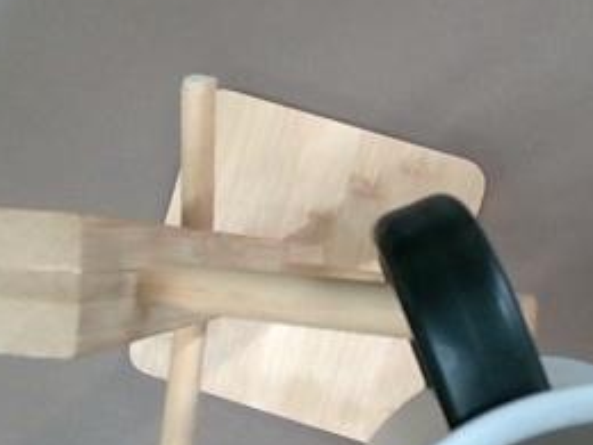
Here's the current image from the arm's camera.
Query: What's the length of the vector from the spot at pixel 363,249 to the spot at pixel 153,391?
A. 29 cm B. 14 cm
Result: B
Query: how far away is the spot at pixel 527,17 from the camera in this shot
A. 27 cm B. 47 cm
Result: B
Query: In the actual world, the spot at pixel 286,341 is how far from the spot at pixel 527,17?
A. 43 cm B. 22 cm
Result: B
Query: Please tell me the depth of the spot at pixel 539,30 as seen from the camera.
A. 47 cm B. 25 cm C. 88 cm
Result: A
